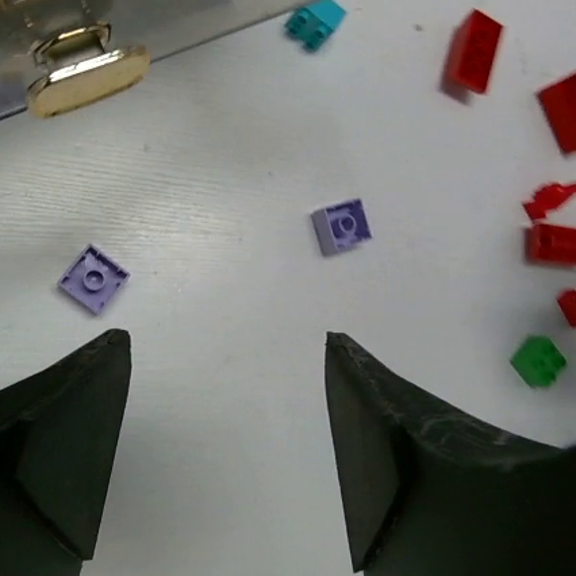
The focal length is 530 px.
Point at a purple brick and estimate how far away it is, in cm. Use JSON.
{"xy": [93, 279], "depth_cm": 33.2}
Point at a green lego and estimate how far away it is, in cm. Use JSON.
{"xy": [538, 360], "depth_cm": 43.0}
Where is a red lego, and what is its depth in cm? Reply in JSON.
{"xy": [568, 103], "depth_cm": 45.6}
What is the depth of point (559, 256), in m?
0.444
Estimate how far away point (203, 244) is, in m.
0.370
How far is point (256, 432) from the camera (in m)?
0.374
